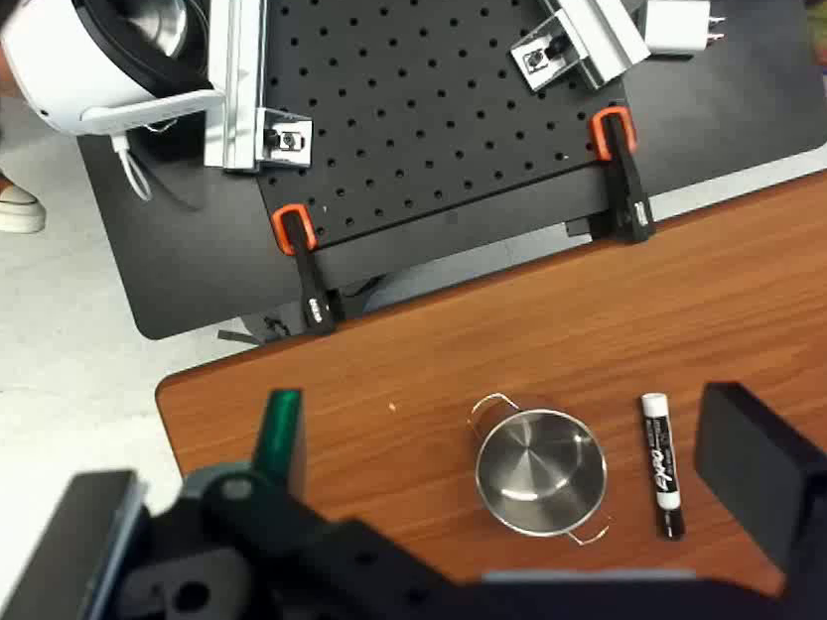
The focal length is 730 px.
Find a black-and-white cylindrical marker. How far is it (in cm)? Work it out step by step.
Position in the image: (658, 430)
Edges: (653, 392), (673, 540)
Size in pixels = √((673 - 653)² + (540 - 392)²) = 149 px
Real size ≈ 12.7 cm
Distance = focal length × real size / size in pixels = 730 × 12.7 / 149 = 62.2 cm
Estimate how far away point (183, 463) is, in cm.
63.7
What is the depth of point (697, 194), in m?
1.30
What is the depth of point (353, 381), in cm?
62.3
